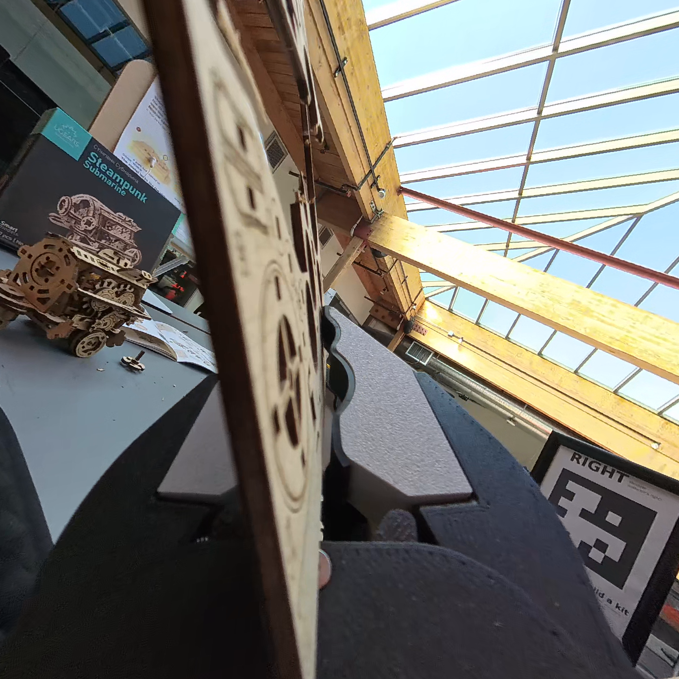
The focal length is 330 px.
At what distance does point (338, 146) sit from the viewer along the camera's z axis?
4225mm

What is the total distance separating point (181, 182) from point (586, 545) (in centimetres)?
89.6

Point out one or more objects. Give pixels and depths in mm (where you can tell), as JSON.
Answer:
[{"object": "grey counter", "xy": [71, 406], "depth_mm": 198}, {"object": "glass skylight", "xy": [523, 90]}]

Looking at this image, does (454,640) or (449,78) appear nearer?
(454,640)

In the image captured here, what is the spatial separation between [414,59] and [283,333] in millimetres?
5359

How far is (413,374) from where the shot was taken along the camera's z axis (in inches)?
3.79

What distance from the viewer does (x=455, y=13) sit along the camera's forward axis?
3617mm

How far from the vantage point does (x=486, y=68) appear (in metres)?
4.023

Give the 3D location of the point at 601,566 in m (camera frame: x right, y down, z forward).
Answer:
(0.478, 0.420, 0.634)

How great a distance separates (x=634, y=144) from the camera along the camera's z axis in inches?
187.04

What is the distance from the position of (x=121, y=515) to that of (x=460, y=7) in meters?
5.131

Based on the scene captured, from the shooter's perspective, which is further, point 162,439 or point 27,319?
point 27,319

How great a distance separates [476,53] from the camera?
3983 millimetres

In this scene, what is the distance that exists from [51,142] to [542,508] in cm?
55.7

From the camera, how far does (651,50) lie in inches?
149.35

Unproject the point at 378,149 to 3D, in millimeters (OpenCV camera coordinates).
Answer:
(525, -2721, 4755)

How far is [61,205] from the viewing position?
39.1cm
